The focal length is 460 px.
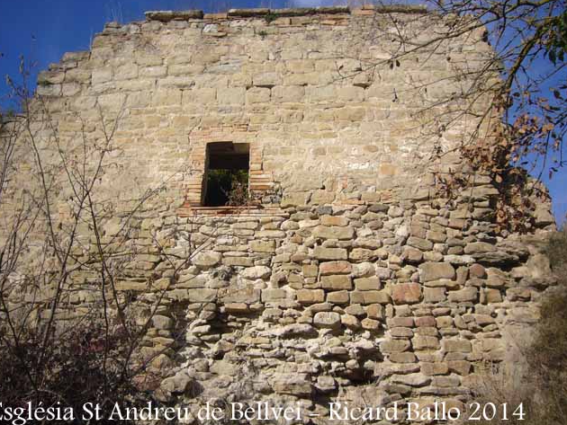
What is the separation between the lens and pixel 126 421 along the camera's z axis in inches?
122

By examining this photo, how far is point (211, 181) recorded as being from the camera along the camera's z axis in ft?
22.6

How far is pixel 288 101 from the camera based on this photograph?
17.9 ft

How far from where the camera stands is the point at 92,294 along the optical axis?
4.56 m

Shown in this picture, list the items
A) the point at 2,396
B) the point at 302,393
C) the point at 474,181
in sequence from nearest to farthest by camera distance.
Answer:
the point at 2,396, the point at 302,393, the point at 474,181

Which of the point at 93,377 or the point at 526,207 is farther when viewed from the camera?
the point at 526,207

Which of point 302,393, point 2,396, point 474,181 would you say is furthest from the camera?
point 474,181

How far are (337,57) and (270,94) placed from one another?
3.10 feet

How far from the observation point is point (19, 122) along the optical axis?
546 centimetres

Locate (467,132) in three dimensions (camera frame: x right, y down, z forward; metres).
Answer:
(2.06, -0.90, 5.24)

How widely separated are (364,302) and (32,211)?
3.70 metres

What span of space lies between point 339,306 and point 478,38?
3.72 m

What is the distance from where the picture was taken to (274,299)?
14.8 feet

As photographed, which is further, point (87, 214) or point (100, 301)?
point (87, 214)

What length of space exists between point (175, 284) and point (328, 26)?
364 cm

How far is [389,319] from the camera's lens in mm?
4425

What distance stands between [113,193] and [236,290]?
1.84 meters

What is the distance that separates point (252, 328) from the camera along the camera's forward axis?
441 cm

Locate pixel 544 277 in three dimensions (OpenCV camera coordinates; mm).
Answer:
(2530, 629, 4561)

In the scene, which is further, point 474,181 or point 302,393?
point 474,181

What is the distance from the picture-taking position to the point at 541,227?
4.90 m

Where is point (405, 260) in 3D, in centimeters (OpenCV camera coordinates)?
(122, 48, 466)

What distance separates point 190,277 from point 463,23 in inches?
135
